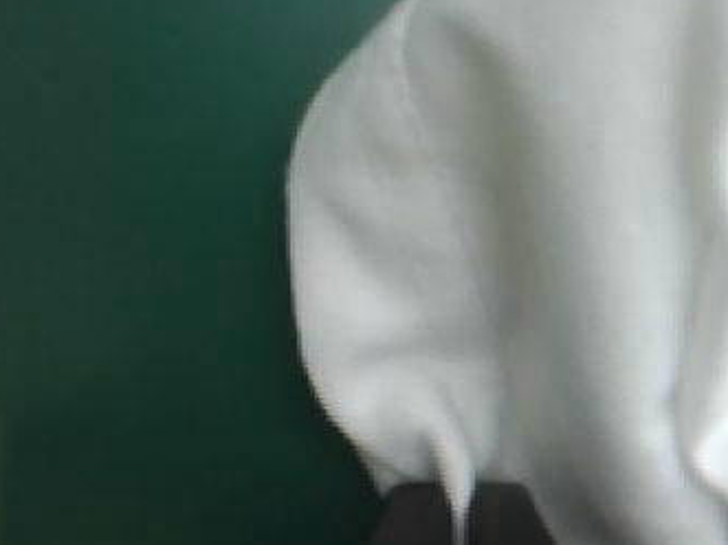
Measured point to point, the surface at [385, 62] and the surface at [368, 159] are 0.4 in apart.
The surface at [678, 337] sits 4.0 in from the camera.
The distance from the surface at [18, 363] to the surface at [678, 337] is 2.8 in.
